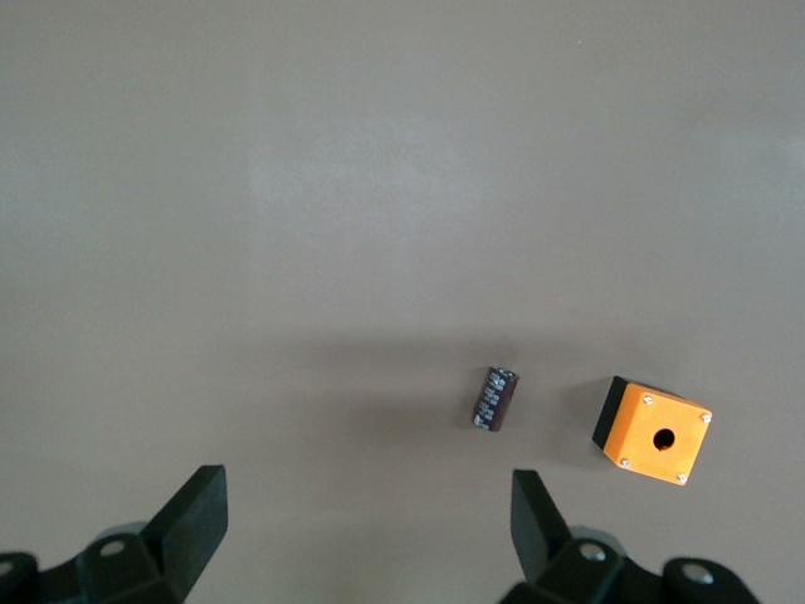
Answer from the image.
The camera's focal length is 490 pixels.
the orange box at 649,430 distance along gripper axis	282 millimeters
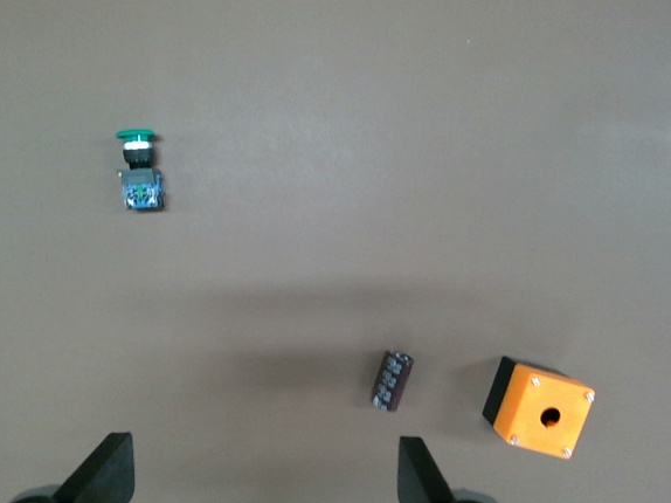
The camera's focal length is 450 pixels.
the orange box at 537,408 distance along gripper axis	281 millimeters
